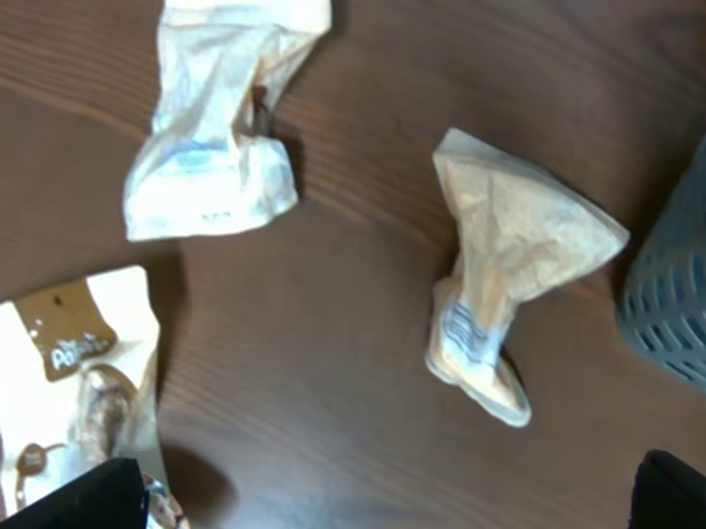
Along the tool axis, the tan packet at (62,340) sits beyond the tool tip by 26.3 centimetres.
The lateral offset of the tan packet at (62,340) from the gripper fingertips is 21.1 centimetres left.
The camera is separated from the cream packet at (209,179) by 37.4 centimetres.
To be in line with the cream packet at (209,179), the fingertips should slide 10.1 centimetres left.
